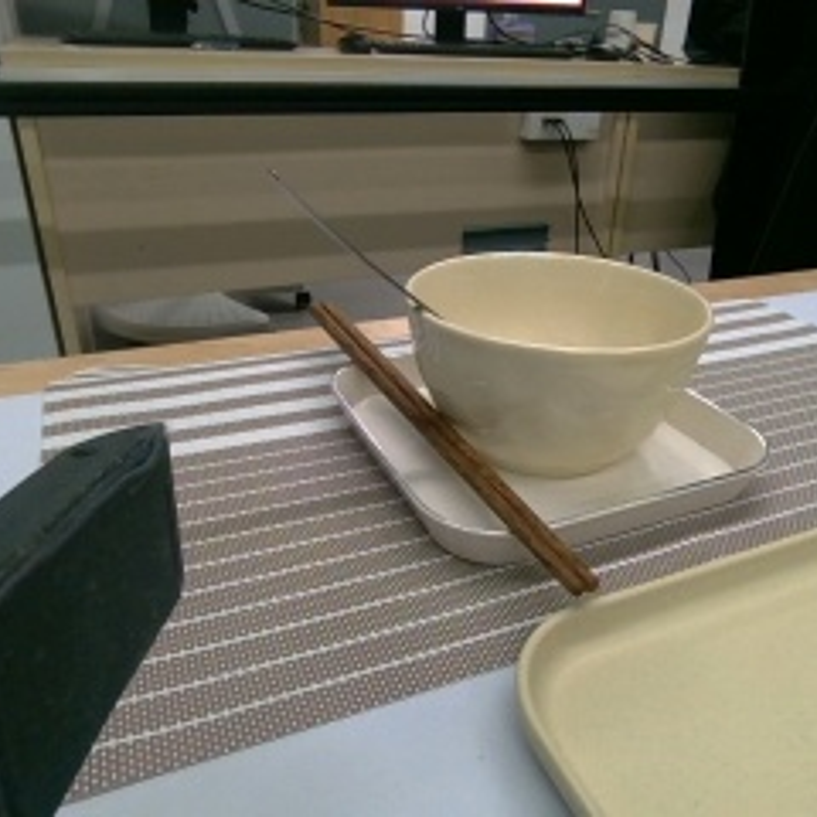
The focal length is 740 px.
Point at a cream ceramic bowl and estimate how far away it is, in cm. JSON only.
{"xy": [604, 352], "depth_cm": 24.2}
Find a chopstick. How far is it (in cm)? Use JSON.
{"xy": [563, 563], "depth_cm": 21.7}
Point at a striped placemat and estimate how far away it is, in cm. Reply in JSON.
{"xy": [331, 621], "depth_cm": 22.3}
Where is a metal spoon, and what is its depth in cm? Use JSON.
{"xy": [287, 188], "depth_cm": 135.6}
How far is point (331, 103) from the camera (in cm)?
104.9
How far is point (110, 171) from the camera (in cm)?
124.2
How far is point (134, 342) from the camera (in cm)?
184.4
